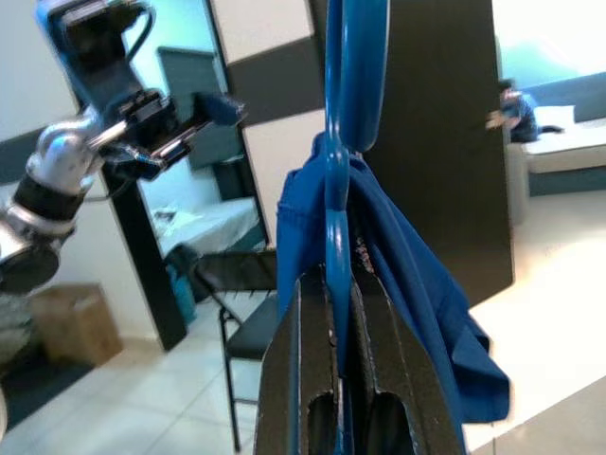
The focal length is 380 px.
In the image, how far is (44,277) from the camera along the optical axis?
42.8 cm

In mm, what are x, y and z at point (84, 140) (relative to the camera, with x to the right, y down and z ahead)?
(-204, -77, 360)

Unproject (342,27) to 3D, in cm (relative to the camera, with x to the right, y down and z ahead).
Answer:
(0.9, -4.2, 8.3)

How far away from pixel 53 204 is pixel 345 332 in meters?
0.407

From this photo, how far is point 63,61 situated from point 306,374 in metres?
0.357

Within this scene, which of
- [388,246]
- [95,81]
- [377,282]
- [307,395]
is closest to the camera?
[307,395]

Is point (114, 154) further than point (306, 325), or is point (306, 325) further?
point (114, 154)

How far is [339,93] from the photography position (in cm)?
8.9

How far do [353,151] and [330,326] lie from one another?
0.137 feet

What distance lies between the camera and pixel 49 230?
39.7 centimetres

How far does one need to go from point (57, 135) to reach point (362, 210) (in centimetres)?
35.6

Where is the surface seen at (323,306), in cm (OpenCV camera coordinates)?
(0.4, 1.7, 7.8)

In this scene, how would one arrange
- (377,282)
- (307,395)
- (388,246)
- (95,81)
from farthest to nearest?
(95,81), (388,246), (377,282), (307,395)

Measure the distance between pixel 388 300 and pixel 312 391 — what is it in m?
0.027

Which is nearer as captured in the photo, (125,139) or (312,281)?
(312,281)

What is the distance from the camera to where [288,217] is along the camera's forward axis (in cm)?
11.8

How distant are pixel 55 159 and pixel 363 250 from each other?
0.362 meters

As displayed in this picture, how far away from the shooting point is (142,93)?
349mm

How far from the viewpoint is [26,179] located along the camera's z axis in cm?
38.1

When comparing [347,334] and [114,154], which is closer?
[347,334]

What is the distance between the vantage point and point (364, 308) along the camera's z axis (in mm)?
78

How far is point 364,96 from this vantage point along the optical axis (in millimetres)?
84

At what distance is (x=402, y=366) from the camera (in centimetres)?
6.8
